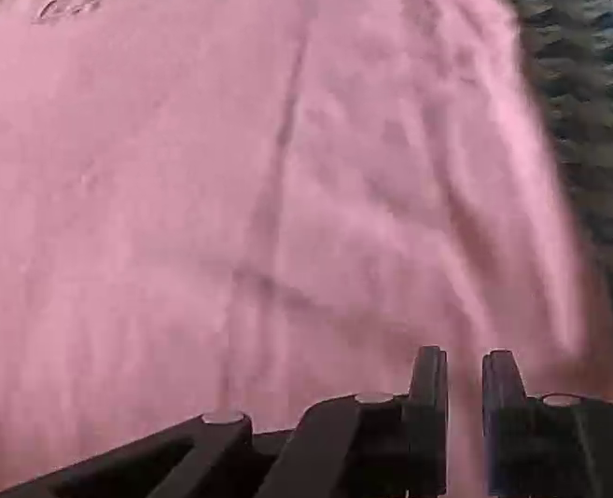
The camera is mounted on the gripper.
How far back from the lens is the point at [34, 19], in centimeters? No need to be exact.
46

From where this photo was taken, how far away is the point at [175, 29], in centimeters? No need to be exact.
39

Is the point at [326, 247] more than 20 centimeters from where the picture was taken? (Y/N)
Y

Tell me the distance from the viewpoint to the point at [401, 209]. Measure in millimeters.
261

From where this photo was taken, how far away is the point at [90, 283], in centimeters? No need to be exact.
30

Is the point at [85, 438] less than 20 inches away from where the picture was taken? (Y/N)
Y

